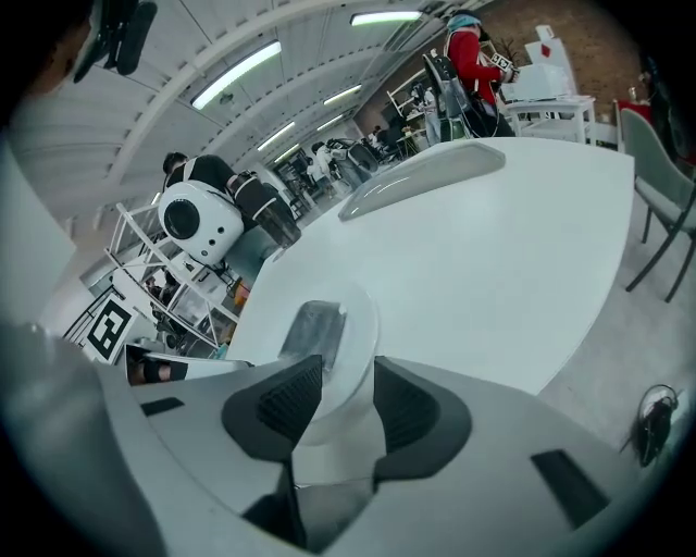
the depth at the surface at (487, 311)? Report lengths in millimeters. Its depth is about 93 millimeters.
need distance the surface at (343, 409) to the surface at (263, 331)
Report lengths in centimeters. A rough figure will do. Looks like 19 centimeters.
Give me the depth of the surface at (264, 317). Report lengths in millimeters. Its depth is about 270 millimeters.
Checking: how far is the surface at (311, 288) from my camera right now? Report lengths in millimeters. Close to 245 millimeters.
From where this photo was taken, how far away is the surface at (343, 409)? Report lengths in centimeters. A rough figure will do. 10 centimeters, roughly.
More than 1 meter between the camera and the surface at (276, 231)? No
